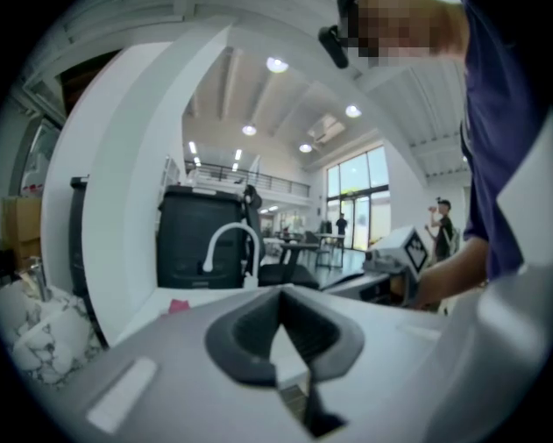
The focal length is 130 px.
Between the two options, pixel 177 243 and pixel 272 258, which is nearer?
pixel 177 243

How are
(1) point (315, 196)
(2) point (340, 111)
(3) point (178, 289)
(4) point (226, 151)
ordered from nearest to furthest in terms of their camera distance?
(3) point (178, 289) → (2) point (340, 111) → (4) point (226, 151) → (1) point (315, 196)

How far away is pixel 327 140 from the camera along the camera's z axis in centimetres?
560.2

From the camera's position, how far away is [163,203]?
2.131 feet

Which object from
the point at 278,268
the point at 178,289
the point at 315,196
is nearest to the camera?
the point at 178,289

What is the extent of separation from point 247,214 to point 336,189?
20.558 ft

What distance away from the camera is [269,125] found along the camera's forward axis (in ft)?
18.196

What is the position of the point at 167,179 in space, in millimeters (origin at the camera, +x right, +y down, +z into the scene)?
(-1750, -683, 1740)

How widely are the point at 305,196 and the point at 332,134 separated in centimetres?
355.6

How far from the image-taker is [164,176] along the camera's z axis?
1.613 m

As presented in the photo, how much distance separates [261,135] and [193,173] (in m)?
6.664

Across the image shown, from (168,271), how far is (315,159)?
7.401 m

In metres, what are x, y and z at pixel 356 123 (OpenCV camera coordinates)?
(3.295, -4.121, 4.261)

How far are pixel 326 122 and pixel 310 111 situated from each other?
79.4 centimetres

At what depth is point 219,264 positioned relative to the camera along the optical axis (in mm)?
770

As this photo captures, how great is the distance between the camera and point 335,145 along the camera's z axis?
17.311 feet

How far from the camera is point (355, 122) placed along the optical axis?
13.860 ft

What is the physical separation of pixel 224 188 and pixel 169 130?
13.271ft

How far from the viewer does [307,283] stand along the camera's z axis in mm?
840

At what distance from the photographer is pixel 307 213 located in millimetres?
7404

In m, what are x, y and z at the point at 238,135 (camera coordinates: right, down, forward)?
(-1.812, -4.121, 5.588)

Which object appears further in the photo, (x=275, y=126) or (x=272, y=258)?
(x=275, y=126)

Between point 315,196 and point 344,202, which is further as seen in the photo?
point 315,196
